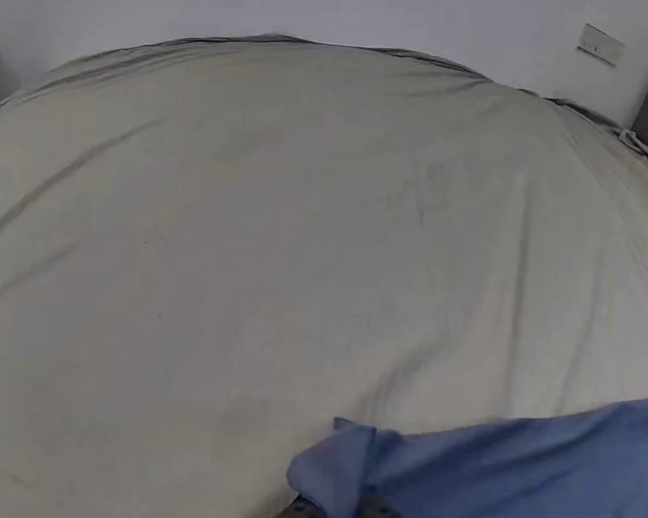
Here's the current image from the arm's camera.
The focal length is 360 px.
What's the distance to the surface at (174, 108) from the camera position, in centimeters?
52.5cm

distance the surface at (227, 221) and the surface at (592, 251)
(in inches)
16.4in

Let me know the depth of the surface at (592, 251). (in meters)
0.369m

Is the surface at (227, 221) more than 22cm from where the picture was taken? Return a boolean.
true

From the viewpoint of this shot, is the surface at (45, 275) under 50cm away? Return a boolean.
true

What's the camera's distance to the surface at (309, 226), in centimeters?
32.9cm

